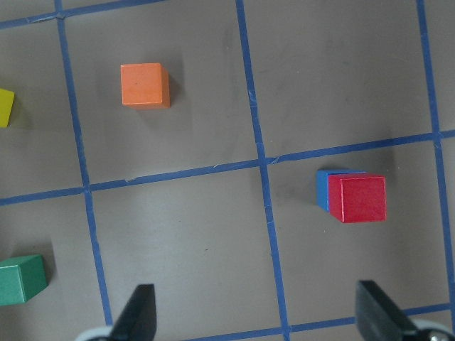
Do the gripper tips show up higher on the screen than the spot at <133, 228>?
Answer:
No
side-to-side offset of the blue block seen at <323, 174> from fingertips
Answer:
Right 11 cm
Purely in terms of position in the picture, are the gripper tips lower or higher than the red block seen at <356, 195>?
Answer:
Lower
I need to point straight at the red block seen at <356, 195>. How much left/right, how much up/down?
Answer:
Right 12 cm, up 1 cm
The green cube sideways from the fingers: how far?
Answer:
Left 28 cm
